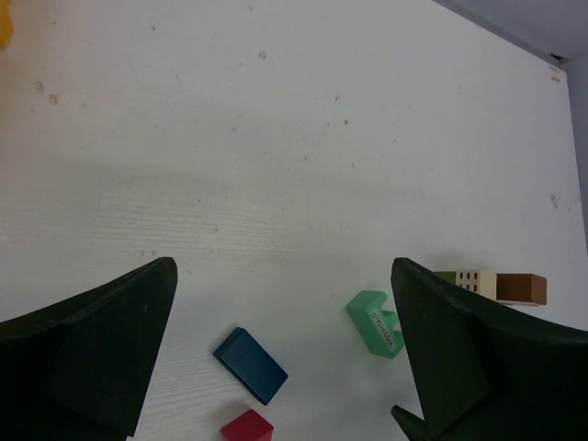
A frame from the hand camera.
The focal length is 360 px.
The spot at [507, 68] lies at roughly 0.57 m from the camera.
The spot at [201, 163] lies at roughly 0.30 m from the camera.
The spot at [502, 294] lies at roughly 0.39 m from the camera.
